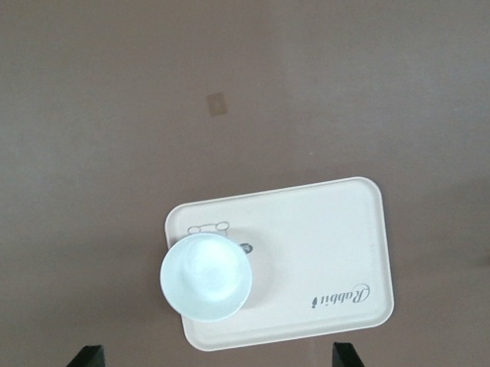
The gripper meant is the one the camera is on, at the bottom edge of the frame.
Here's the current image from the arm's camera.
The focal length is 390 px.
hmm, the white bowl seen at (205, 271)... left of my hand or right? left
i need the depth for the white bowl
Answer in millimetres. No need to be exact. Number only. 537
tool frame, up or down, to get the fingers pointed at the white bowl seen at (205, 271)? down
